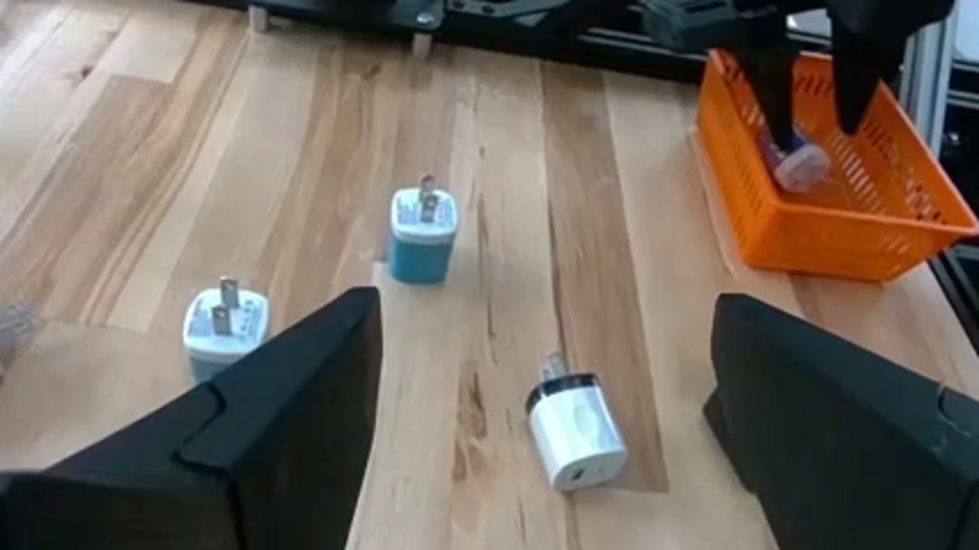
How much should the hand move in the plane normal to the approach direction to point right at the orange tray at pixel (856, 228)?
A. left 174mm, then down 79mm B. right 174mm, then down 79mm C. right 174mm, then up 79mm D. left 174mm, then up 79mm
B.
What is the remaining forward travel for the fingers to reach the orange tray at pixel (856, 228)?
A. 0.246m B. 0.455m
A.
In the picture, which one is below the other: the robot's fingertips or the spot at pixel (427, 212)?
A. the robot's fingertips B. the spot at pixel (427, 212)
A.
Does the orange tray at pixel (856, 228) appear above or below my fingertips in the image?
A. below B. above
B.
